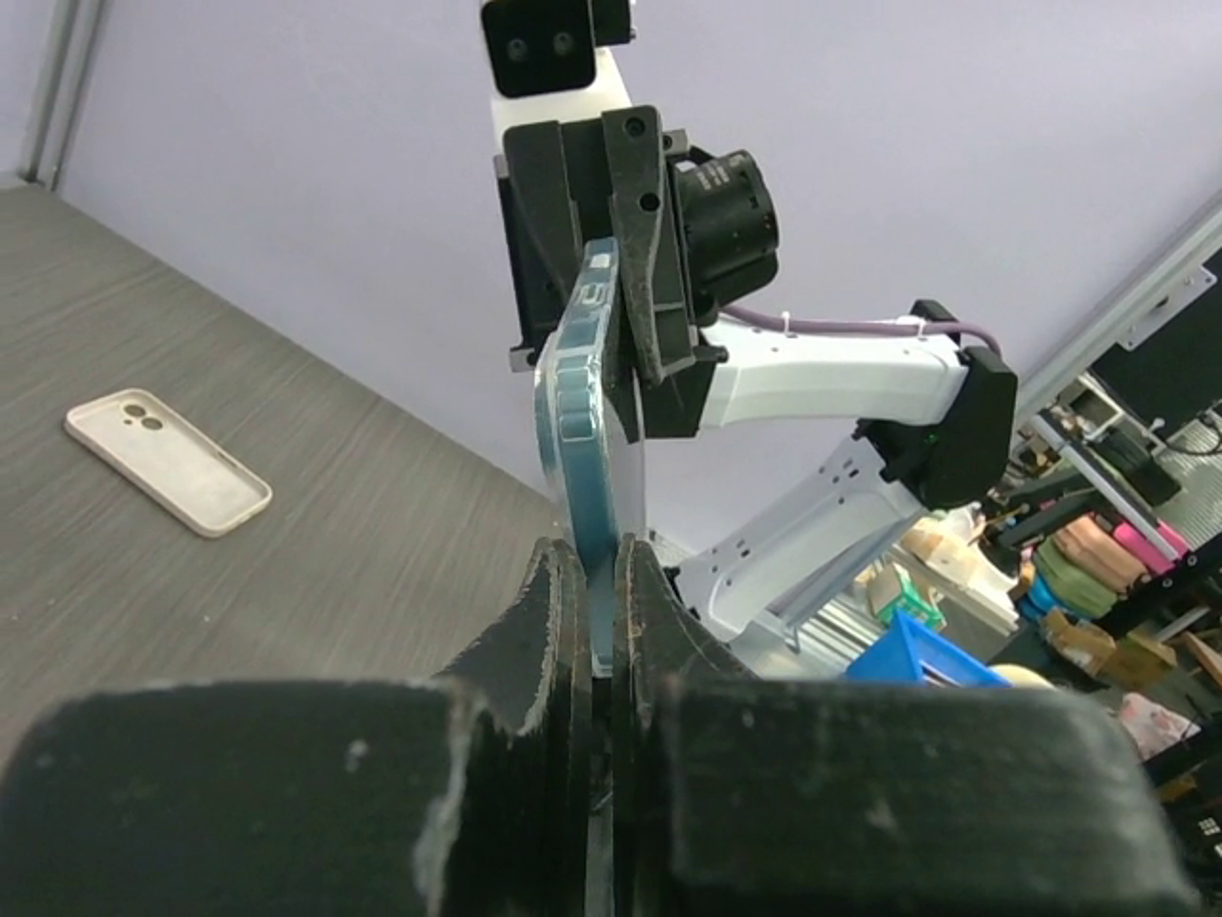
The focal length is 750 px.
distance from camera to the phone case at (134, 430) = 0.595 meters
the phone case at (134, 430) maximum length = 0.152 meters
